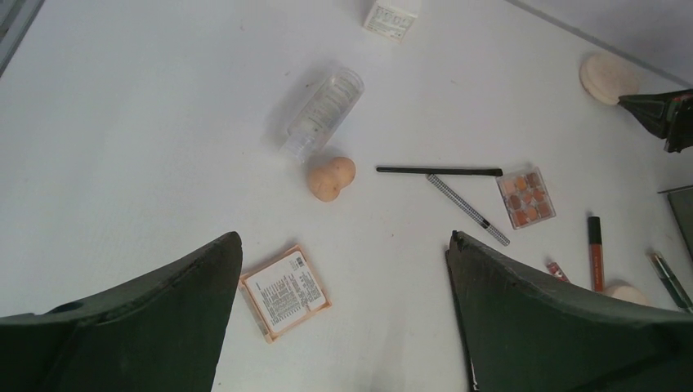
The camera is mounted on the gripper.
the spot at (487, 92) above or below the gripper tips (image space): above
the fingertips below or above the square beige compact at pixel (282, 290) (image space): above
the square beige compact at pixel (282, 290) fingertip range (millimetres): 209
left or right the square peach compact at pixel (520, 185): right
